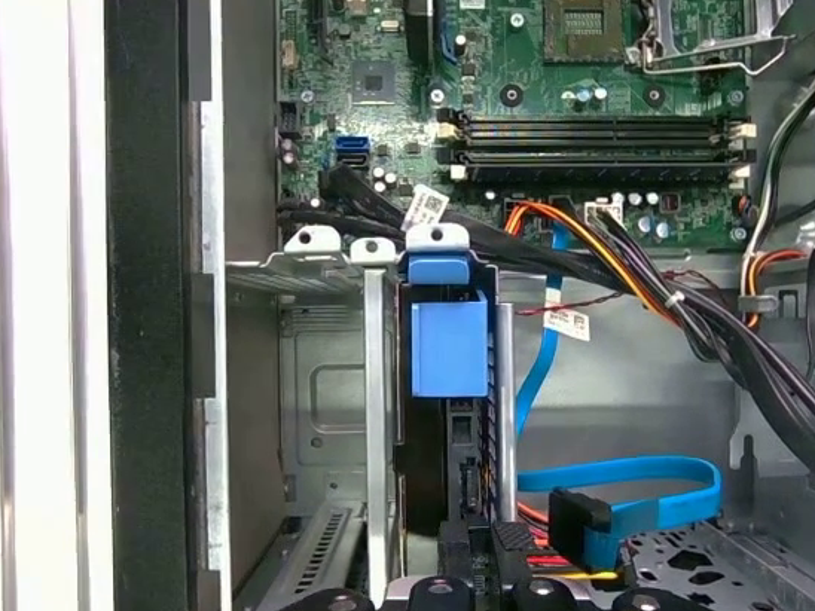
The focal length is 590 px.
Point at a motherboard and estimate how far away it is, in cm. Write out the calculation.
Pixel: (481, 81)
Edges: (280, 104), (745, 104)
Size in the image = 745 - 280 = 465 px
True size ≈ 24.2 cm
Distance = focal length · true size / size in the image = 590 · 24.2 / 465 = 30.7 cm
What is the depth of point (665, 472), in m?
0.198
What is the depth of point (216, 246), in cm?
15.2
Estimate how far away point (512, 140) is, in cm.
29.6
